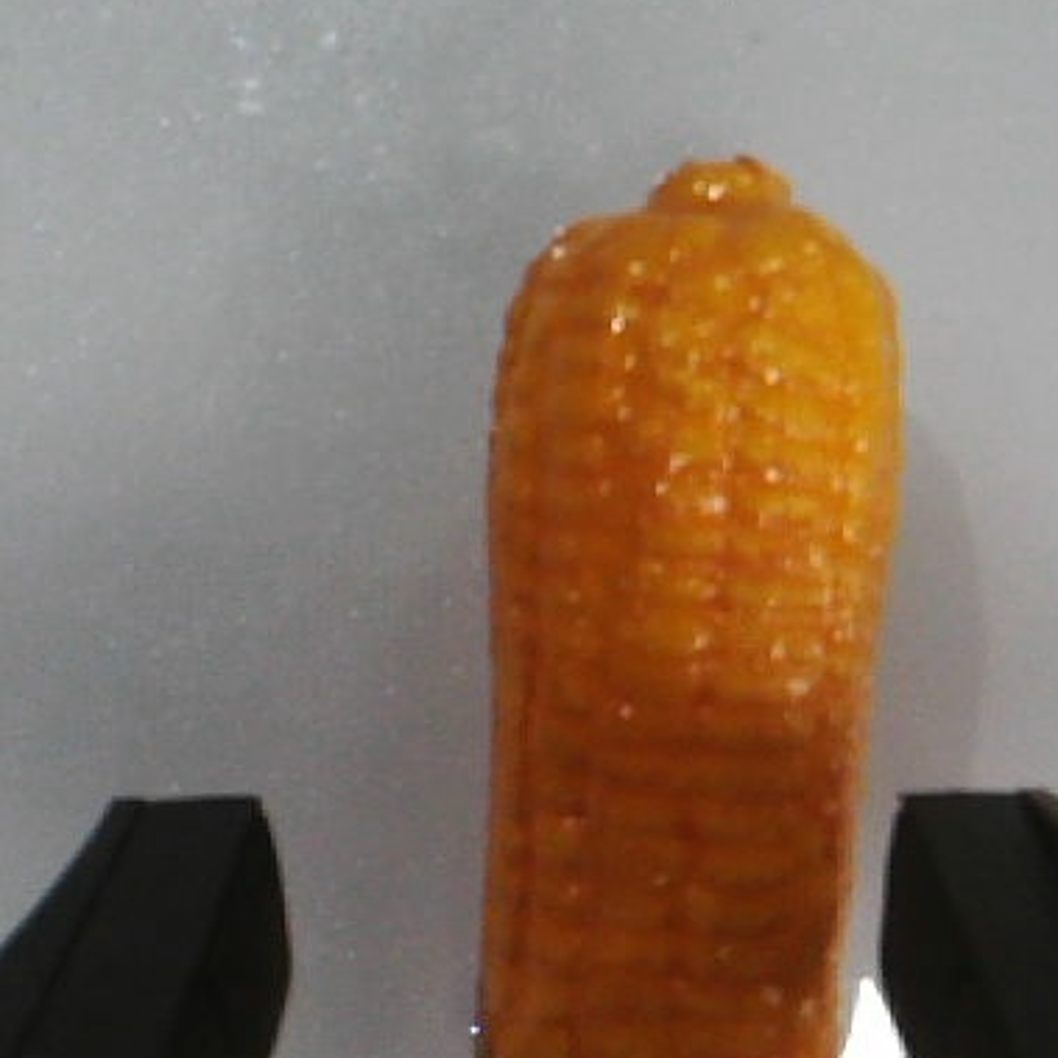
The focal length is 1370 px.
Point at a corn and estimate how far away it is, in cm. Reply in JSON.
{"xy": [699, 381], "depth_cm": 13.2}
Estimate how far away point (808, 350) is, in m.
0.133
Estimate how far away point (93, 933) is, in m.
0.094
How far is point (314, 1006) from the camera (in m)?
0.177
